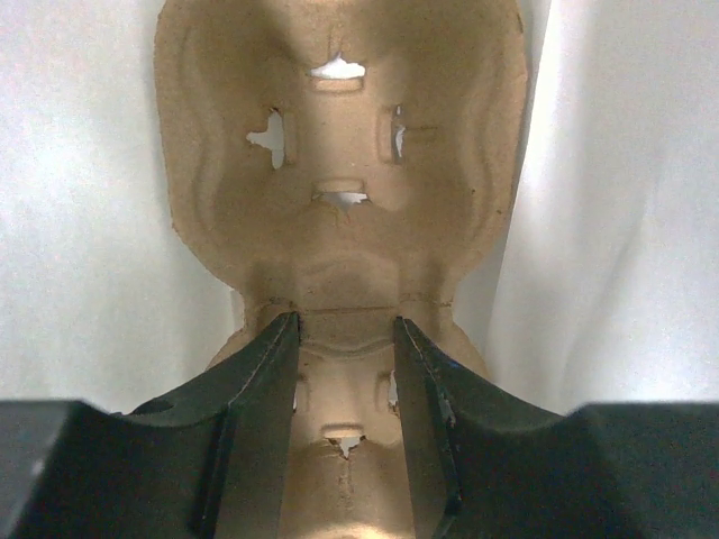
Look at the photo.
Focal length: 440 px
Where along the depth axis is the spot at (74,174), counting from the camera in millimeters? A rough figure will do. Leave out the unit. 176
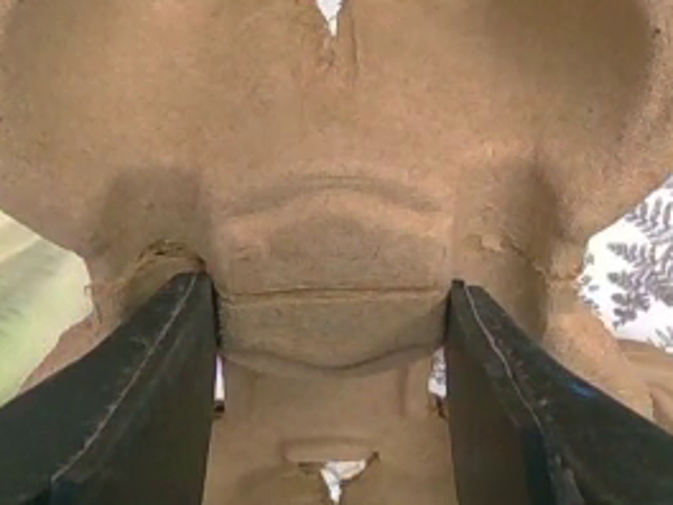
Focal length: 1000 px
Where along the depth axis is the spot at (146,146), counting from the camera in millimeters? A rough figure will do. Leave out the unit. 142
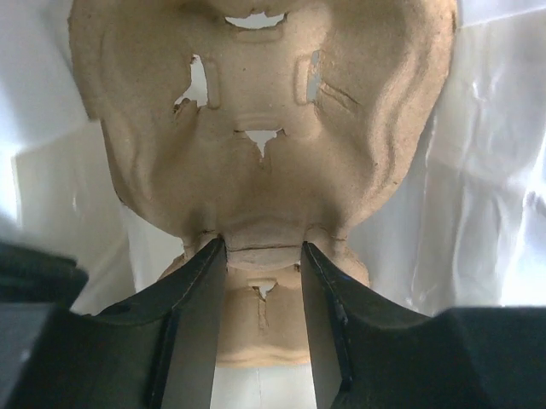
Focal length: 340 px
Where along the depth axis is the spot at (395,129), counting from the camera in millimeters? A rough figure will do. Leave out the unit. 114
